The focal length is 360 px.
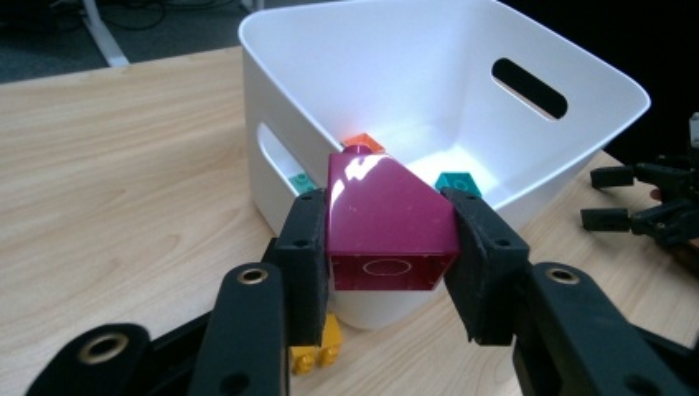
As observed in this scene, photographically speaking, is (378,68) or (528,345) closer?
(528,345)

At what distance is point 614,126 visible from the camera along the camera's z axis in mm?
276

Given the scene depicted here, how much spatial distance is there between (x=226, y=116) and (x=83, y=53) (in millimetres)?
1457

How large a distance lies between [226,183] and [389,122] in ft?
0.591

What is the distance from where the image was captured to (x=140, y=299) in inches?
9.36

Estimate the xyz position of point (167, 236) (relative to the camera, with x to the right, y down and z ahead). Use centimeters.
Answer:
(-13.9, 2.9, 27.1)

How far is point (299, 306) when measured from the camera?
0.077 metres

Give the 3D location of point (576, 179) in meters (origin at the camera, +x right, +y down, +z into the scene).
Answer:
(0.272, -0.024, 0.428)

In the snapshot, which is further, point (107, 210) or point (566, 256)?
point (566, 256)

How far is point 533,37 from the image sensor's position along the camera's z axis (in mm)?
311

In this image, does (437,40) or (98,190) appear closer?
(98,190)

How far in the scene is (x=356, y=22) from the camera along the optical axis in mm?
267

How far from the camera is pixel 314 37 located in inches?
9.88

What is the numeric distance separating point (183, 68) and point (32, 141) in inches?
6.53

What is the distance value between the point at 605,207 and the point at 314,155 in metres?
0.391

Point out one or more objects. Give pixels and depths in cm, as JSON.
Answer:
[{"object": "white bin", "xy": [427, 50], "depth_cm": 33.9}, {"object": "magenta block", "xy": [383, 223], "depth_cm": 9.2}]

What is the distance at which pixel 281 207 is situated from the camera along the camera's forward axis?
0.239 meters

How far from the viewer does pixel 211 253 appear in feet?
0.885
